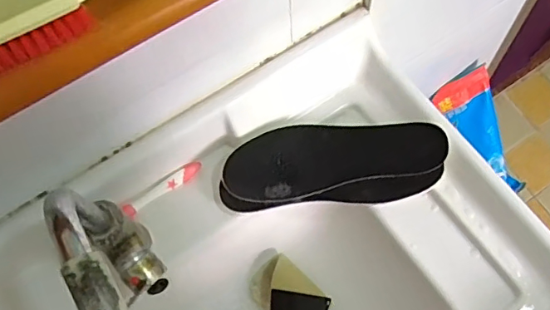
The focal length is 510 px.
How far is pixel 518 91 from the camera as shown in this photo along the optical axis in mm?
1741

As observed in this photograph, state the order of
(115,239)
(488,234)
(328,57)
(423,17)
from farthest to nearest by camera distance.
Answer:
(423,17) → (328,57) → (488,234) → (115,239)

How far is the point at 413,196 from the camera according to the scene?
2.122ft

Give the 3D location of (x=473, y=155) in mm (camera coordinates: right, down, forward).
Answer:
(248, 1, 617)

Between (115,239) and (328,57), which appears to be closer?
(115,239)

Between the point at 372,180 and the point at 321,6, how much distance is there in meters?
0.225

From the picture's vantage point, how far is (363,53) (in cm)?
68.8

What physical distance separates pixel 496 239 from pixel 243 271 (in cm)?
35.6

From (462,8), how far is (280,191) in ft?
2.273

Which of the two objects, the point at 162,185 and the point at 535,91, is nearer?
the point at 162,185

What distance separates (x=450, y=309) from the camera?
0.592 metres

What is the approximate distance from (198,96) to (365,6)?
24.8 cm

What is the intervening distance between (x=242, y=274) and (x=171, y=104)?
274 millimetres

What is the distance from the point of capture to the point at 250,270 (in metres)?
0.740

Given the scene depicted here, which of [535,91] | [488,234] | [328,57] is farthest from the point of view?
[535,91]

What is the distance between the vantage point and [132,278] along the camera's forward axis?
1.823 feet

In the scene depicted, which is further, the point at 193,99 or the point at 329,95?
the point at 329,95

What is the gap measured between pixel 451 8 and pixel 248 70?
0.647m

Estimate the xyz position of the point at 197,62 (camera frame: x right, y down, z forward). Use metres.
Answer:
(-0.085, -0.101, 0.594)

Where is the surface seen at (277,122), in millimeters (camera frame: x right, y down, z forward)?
(5, -42, 687)

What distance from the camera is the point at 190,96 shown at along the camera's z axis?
24.31 inches

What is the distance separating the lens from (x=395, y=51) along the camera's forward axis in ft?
3.838

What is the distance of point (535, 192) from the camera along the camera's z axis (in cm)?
152.9
